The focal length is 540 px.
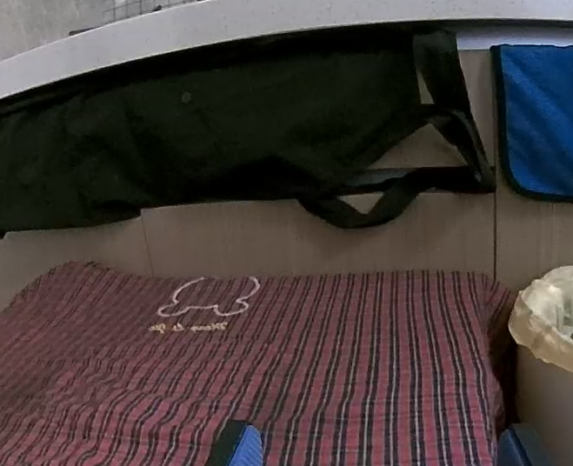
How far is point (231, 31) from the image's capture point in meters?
0.559

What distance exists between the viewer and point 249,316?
550 mm

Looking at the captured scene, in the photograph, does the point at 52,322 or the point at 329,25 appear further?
the point at 52,322

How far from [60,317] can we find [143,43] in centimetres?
33.5

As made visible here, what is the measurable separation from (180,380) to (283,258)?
0.796 feet

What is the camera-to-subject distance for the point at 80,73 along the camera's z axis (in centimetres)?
62.6

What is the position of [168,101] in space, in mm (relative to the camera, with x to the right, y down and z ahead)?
(-142, -156, 611)

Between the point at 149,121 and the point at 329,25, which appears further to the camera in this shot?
the point at 149,121

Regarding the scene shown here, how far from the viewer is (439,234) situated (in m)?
0.581

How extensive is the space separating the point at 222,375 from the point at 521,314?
0.883 ft

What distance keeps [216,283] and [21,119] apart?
1.211 feet

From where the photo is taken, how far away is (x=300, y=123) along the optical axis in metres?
0.563

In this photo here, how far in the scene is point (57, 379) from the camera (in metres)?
0.461

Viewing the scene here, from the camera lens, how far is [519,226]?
0.551m

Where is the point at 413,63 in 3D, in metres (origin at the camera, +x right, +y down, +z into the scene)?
(0.126, -0.179, 0.527)

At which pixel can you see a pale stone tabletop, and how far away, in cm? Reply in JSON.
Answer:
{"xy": [289, 9], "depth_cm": 53.4}

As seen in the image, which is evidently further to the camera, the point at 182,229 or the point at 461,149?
the point at 182,229

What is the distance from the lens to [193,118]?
23.72 inches
